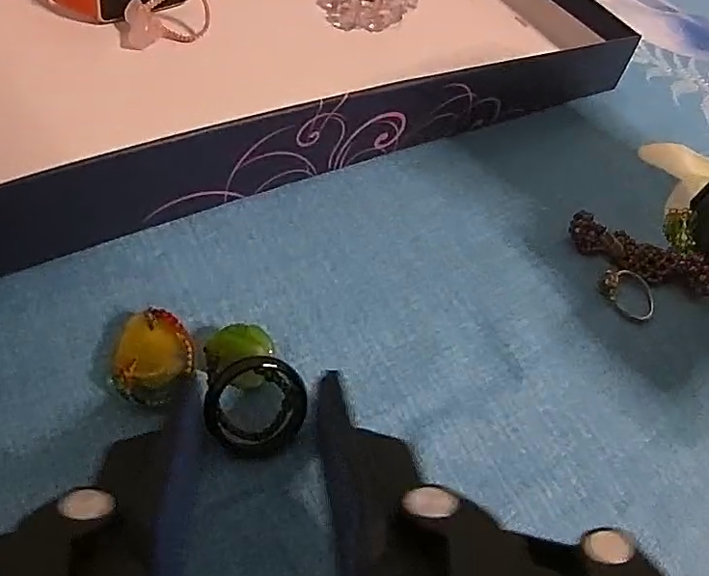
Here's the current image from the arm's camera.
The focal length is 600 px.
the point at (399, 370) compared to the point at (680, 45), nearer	point at (399, 370)
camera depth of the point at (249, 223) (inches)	6
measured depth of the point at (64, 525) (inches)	3
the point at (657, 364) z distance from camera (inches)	6
